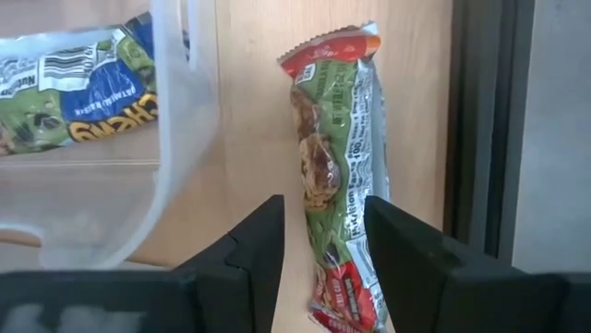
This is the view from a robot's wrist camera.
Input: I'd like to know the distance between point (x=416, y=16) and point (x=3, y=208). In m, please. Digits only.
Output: 0.188
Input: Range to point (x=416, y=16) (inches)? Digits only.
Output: 4.6
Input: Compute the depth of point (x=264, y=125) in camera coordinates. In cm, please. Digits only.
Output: 12.2
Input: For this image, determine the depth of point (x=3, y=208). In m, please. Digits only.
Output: 0.125
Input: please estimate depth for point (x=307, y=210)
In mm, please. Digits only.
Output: 109
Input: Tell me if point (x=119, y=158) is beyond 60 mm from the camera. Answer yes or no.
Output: Yes
